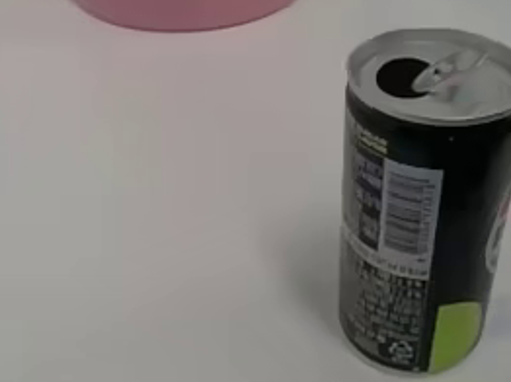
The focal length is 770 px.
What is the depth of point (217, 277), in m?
0.29
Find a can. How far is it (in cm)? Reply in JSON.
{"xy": [430, 145], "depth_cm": 20.2}
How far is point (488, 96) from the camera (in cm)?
21.0
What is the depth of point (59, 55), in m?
0.44
